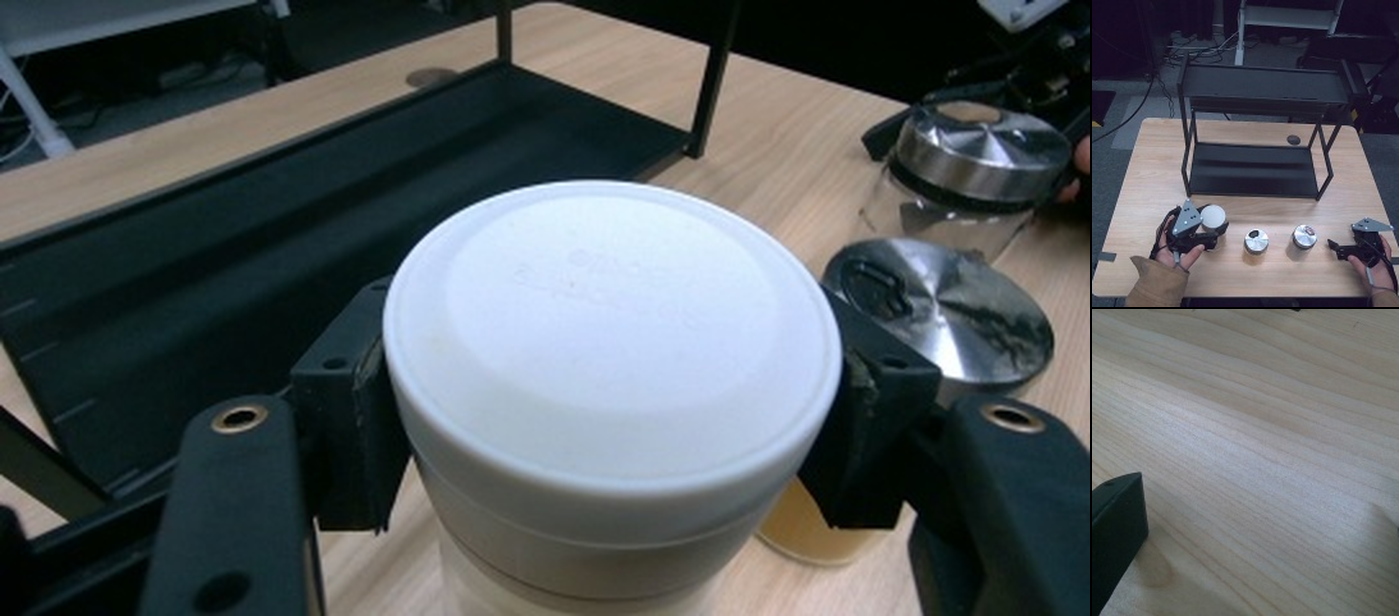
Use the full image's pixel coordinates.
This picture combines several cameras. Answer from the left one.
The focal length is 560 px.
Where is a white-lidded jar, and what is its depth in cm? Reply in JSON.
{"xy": [613, 372], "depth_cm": 7.2}
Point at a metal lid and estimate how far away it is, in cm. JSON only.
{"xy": [983, 155], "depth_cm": 26.2}
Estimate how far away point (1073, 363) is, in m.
0.31
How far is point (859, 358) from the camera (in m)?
0.08
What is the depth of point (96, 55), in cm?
200.8
